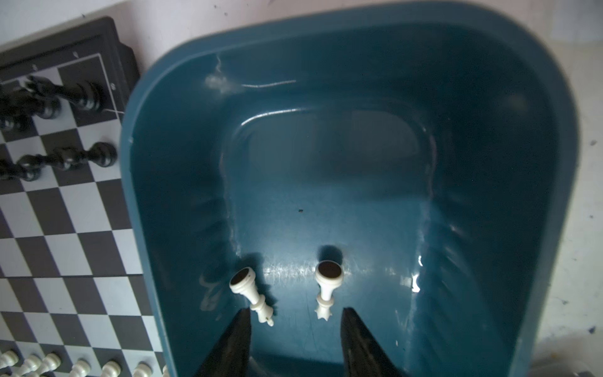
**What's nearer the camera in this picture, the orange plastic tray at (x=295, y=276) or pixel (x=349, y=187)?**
not visible

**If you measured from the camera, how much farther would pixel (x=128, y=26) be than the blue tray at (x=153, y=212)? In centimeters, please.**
4 centimeters

